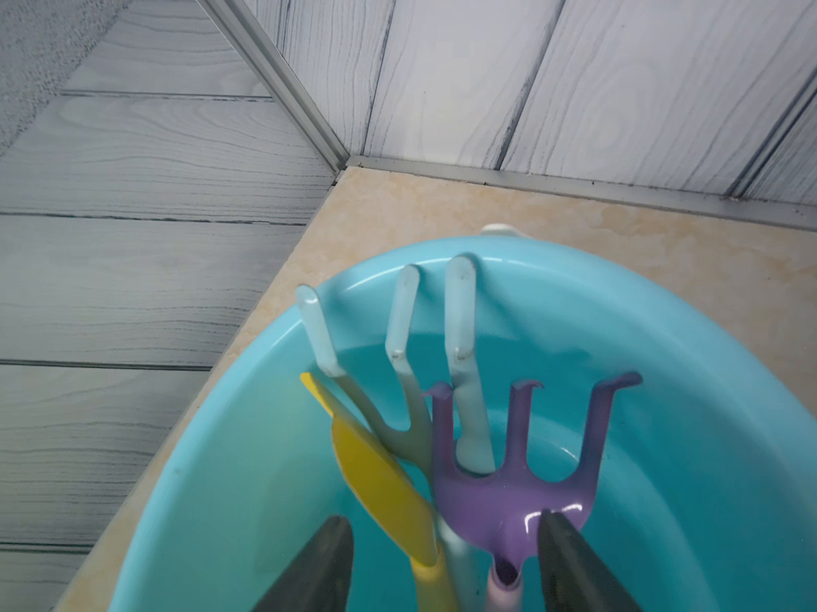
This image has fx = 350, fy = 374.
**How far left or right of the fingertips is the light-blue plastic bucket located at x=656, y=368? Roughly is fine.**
I'd say 6 centimetres to the right.

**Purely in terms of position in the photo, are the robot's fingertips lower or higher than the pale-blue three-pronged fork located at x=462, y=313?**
The robot's fingertips are lower in the photo.

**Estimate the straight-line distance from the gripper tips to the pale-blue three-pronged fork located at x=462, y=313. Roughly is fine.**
About 6 centimetres from the pale-blue three-pronged fork located at x=462, y=313.

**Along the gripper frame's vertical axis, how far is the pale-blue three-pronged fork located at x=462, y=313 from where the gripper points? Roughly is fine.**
The up/down move of the end effector in its own frame that lines it up with the pale-blue three-pronged fork located at x=462, y=313 is 4 centimetres up.

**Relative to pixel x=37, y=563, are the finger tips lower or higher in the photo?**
The finger tips are higher in the photo.

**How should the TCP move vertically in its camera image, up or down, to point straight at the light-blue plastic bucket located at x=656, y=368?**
Shift up.

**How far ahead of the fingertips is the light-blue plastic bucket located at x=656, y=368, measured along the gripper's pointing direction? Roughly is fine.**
3 centimetres or so.

